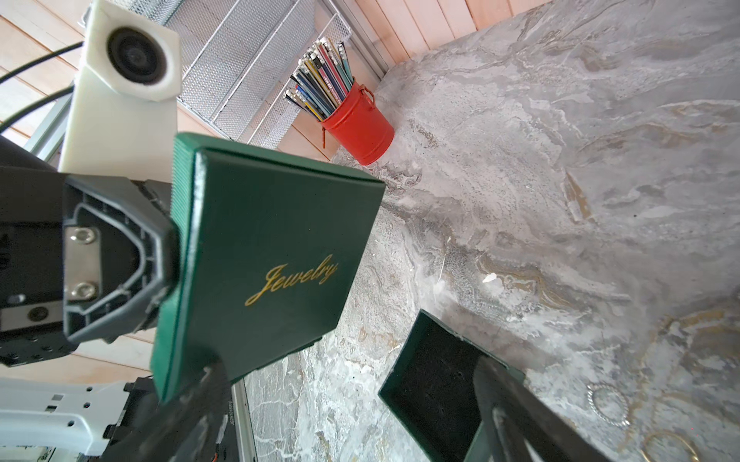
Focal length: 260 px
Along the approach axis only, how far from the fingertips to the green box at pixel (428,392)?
The gripper's remaining advance to be level with the green box at pixel (428,392) is 7.4 cm.

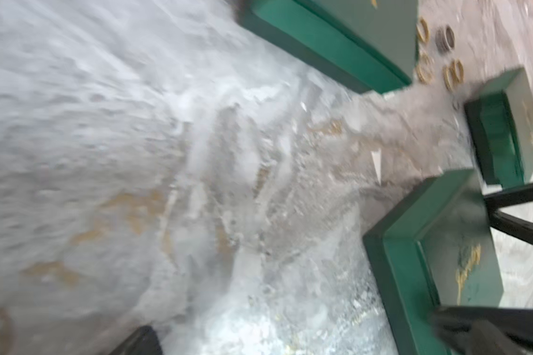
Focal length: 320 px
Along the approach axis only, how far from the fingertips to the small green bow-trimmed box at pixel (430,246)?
The gripper's remaining advance to be level with the small green bow-trimmed box at pixel (430,246) is 5.3 cm.

